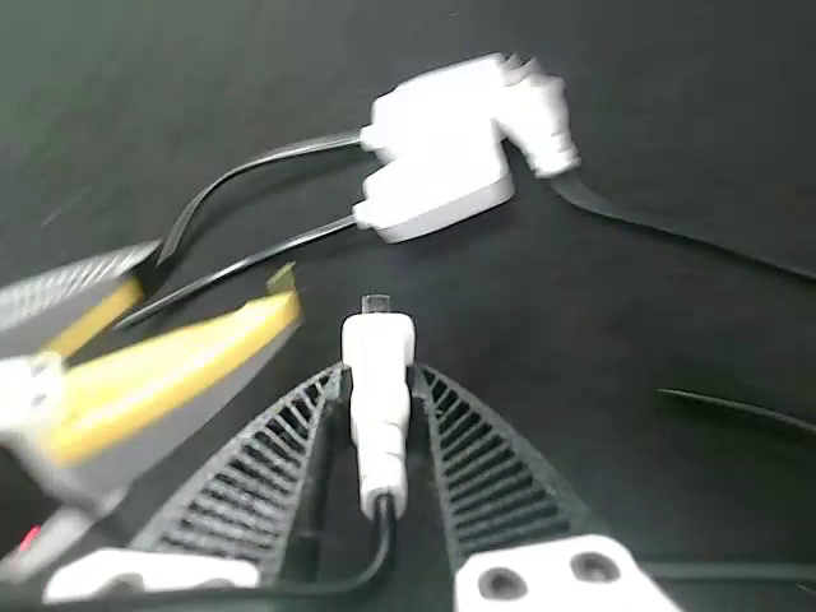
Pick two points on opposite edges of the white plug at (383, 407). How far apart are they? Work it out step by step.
Physical span ~ 1.2 cm
Edges: (351, 407), (409, 407)
Span in the image = 409 - 351 = 58 px
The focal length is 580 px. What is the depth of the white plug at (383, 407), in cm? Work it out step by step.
Depth = focal length * physical span / span in the image = 580 * 1.2 / 58 = 12.0 cm
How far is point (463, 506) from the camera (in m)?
0.09
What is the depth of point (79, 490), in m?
0.14
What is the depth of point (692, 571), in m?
0.18
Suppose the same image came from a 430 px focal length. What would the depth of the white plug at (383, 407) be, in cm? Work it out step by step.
Depth = focal length * physical span / span in the image = 430 * 1.2 / 58 = 8.9 cm
